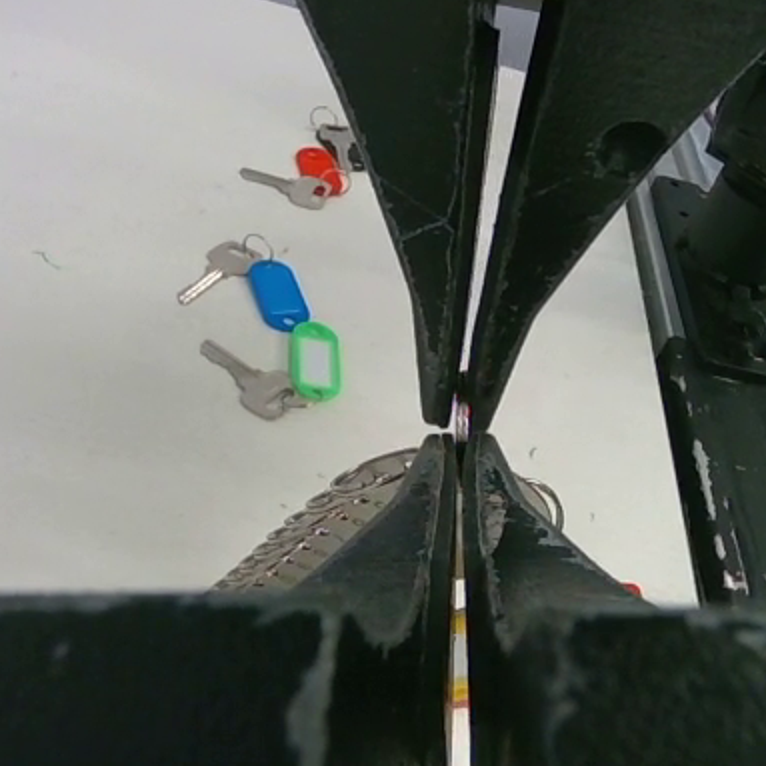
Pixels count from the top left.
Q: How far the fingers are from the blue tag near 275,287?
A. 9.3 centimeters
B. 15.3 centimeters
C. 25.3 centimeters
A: C
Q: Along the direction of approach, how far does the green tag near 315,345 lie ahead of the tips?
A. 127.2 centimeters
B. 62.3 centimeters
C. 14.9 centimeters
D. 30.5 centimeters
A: C
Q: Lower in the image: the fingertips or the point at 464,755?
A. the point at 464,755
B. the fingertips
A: A
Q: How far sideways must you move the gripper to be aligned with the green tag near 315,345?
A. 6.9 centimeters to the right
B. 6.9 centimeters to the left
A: B
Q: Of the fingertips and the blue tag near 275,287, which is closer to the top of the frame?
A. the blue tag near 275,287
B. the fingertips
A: A
